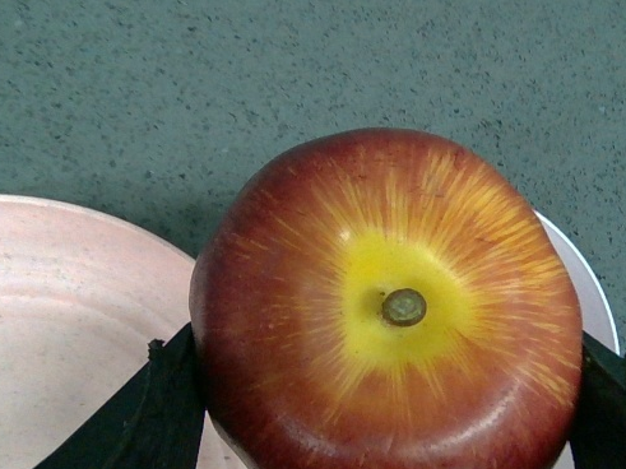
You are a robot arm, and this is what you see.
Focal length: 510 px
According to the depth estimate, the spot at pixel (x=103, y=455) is 2.6 inches from the camera.
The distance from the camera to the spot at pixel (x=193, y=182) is 8.8 inches.
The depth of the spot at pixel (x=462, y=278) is 3.2 inches.
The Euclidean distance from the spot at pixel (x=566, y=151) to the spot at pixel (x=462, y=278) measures 9.0 inches.
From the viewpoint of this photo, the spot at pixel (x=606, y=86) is 11.7 inches away.
